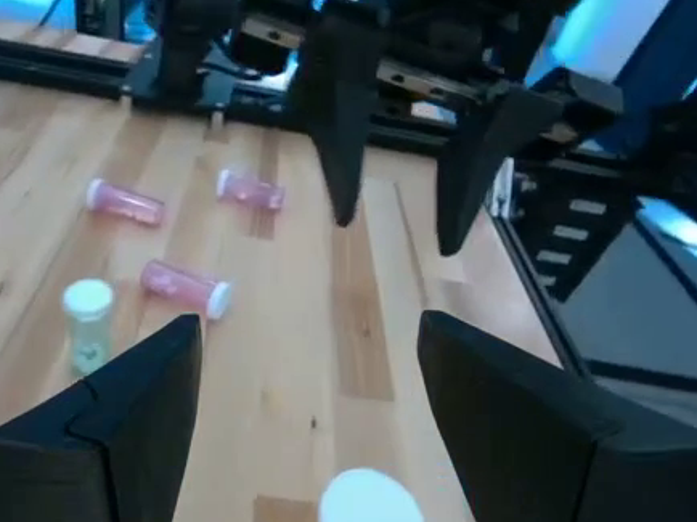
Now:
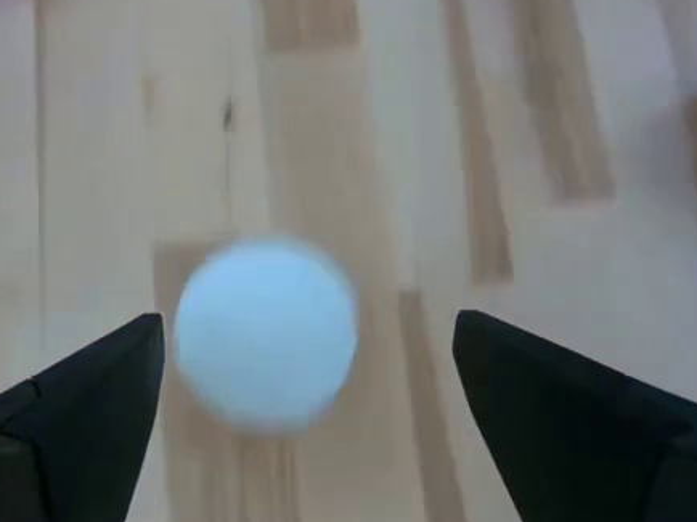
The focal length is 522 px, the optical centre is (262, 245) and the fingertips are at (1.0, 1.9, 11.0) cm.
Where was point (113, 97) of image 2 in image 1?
[242, 396]
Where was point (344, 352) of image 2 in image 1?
out of view
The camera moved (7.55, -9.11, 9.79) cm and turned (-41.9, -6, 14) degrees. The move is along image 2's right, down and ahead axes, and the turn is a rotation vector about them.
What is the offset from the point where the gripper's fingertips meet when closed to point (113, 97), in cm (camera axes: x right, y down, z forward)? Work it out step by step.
Match in image 1: (242, 396)
Lens distortion: small
Corrected for the turn = (242, 396) rotated by (41.9, 6, -14) degrees = (288, -10)
Shift in x = 288 − 113 = 175 px
Pixels from centre = 288 − 262 = 26 px
Depth = (focal length × move right − pixels from centre × move ahead) ÷ shift = (522 × 7.55 − 26 × 9.79) ÷ 175 = (3941.1 − 254.54) ÷ 175 = 3686.56 ÷ 175 = 21.1 cm
Right of the camera = (x − centre x) × depth ÷ focal length = (113 − 262) × 21.1 ÷ 522 = -6.0 cm
Down from the camera = (y − centre y) × depth ÷ focal length = (97 − 245) × 21.1 ÷ 522 = -6.0 cm
From the fingertips = (right, down, depth) − fingertips = (-6.0, -6.0, 21.1) − (1.0, 1.9, 11.0) = (-7.0, -7.9, 10.1) cm
Between the fingers? no
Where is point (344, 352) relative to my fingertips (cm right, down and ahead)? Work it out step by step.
Match in image 1: out of view, so can't triangulate
Depth ≈ 12.5 cm
Right of the camera = (x − centre x) × depth ÷ focal length = (344 − 262) × 12.5 ÷ 522 = 2.0 cm
Down from the camera = (y − centre y) × depth ÷ focal length = (352 − 245) × 12.5 ÷ 522 = 2.6 cm
From the fingertips = (right, down, depth) − fingertips = (2.0, 2.6, 12.5) − (1.0, 1.9, 11.0) = (1.0, 0.7, 1.5) cm
Between the fingers? maybe
